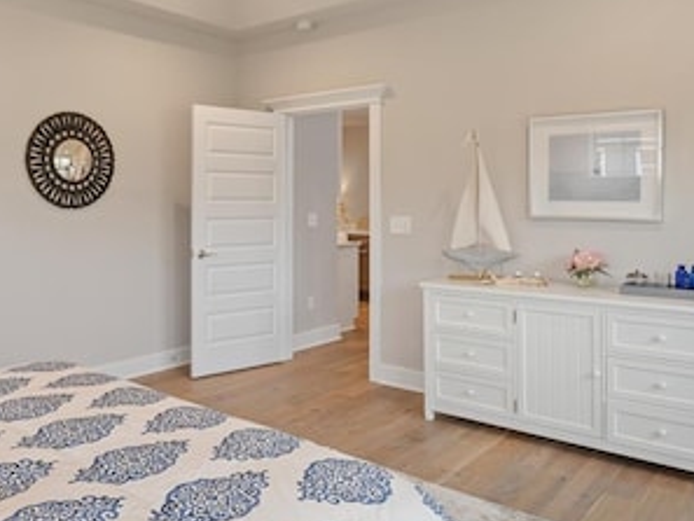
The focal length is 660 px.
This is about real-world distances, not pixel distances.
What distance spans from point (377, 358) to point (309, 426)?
1.09 m

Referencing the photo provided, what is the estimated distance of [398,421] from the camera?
4.09 meters

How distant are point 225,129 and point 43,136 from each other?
1.31m

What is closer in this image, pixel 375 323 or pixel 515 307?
pixel 515 307

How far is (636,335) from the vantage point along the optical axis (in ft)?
11.1

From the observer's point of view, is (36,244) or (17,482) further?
(36,244)

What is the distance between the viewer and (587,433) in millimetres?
3583

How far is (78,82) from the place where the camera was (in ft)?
14.1

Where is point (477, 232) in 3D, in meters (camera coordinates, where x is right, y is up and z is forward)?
(0.80, 0.19, 4.17)

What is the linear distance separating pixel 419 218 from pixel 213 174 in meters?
1.54

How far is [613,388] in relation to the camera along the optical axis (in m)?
3.47

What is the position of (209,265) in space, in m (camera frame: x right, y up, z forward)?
(-1.03, -0.02, 4.82)

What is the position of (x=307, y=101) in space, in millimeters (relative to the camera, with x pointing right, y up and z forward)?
(-323, 1250, 5053)

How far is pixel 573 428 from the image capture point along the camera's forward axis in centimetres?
363

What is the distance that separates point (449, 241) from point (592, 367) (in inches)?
50.7

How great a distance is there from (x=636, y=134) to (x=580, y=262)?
77 cm

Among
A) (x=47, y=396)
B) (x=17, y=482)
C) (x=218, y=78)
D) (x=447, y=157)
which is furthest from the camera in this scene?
(x=218, y=78)

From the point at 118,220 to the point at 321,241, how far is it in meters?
2.09

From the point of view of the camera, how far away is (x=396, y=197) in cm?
472

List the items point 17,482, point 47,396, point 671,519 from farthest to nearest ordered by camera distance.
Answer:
point 671,519, point 47,396, point 17,482

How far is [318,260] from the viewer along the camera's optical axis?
6138mm

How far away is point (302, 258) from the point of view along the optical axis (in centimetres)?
591
